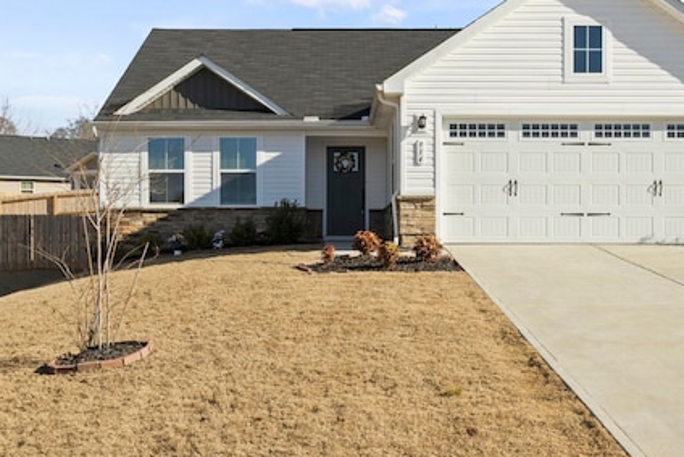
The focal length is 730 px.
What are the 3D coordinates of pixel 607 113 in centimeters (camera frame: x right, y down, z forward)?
(525, -227, 1407)

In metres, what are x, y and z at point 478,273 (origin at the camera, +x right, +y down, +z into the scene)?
(2.09, 0.69, 11.13)

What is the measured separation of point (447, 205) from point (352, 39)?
9.10 m

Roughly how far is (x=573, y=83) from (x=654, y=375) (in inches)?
363

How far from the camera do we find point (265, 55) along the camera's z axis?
2070cm

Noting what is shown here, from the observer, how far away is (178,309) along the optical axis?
9.65 metres

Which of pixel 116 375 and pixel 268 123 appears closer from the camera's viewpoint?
pixel 116 375

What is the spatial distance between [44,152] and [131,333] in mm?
39216

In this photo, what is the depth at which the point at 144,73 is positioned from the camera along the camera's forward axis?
19.9 meters

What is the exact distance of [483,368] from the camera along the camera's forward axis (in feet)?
21.3

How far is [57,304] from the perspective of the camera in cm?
1107

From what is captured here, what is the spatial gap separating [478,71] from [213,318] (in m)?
7.88

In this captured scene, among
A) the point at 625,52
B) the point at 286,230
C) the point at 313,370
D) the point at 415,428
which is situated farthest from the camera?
the point at 286,230

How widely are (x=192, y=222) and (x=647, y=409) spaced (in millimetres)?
13870

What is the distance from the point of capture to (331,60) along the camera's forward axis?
20.5 metres

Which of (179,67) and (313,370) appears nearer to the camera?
(313,370)

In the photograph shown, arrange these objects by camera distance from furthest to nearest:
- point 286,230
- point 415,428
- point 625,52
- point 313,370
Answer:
1. point 286,230
2. point 625,52
3. point 313,370
4. point 415,428

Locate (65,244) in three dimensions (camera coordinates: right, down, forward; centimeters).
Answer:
(-679, 38, 1891)

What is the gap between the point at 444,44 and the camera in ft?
46.1

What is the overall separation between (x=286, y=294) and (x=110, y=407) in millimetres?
4082

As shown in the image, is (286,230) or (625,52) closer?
(625,52)

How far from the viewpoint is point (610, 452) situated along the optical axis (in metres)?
4.64

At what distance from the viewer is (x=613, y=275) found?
10908 millimetres
